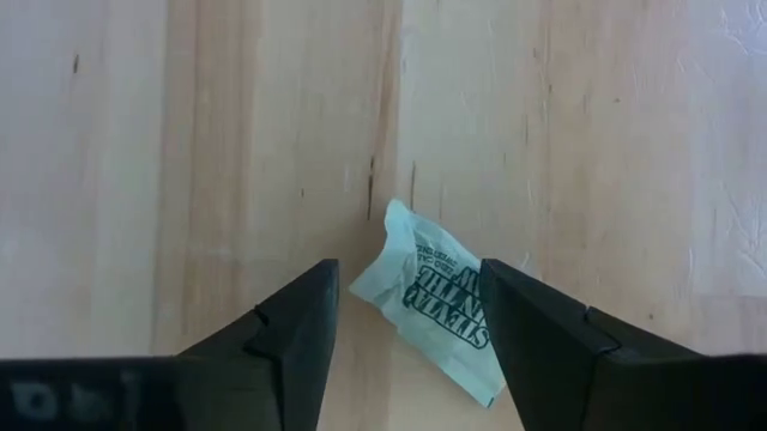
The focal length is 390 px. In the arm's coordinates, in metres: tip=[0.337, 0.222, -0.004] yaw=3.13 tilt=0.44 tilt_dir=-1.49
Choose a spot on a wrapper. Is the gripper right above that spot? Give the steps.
Wrapper: pixel (438, 304)
Spot straight below the gripper: (419, 280)
Error right in the image ≈ 0.005 m
Error up in the image ≈ -0.006 m
Image right, in the arm's axes = (cos(yaw), sin(yaw)) = (cos(3.13), sin(3.13)) = (-1.000, 0.012)
Image up, in the arm's axes = (-sin(yaw), cos(yaw)) = (-0.012, -1.000)
Move = error right × image right + error up × image up = 0.005 × (-1.000, 0.012) + (-0.006) × (-0.012, -1.000) = (-0.005, 0.006) m
New position = tip + move = (0.337, 0.222) + (-0.005, 0.006) = (0.332, 0.228) m
Distance to move = √((-0.005)² + 0.006²) = 0.008 m
Lined up (within 0.02 m)? 0.008 < 0.02, so yes
